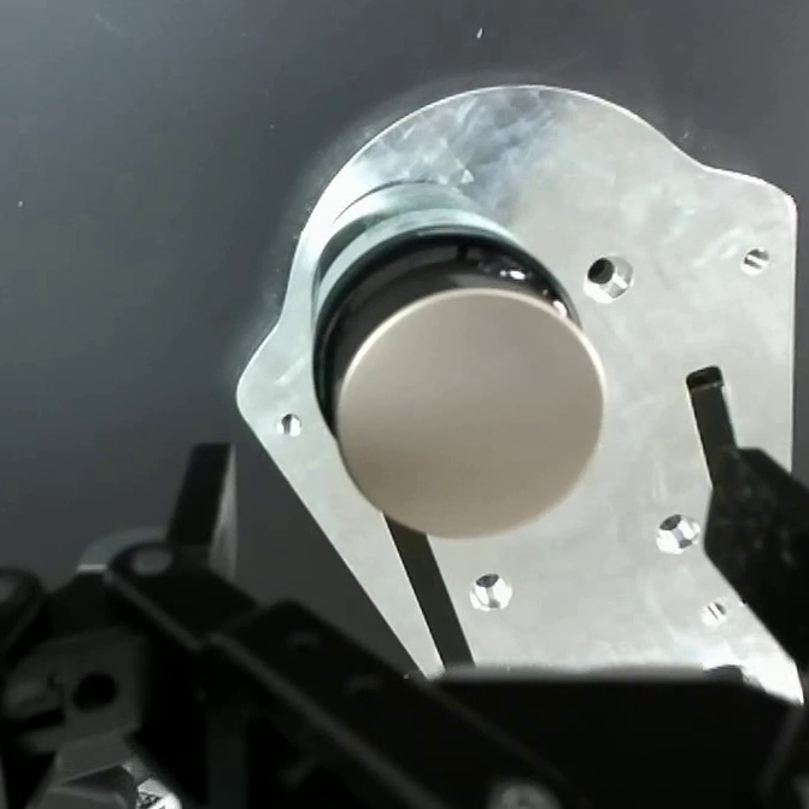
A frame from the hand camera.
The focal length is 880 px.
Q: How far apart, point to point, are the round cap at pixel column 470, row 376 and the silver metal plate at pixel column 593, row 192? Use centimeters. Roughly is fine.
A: 14 centimetres
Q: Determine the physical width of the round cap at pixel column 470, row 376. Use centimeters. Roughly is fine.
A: 5 centimetres
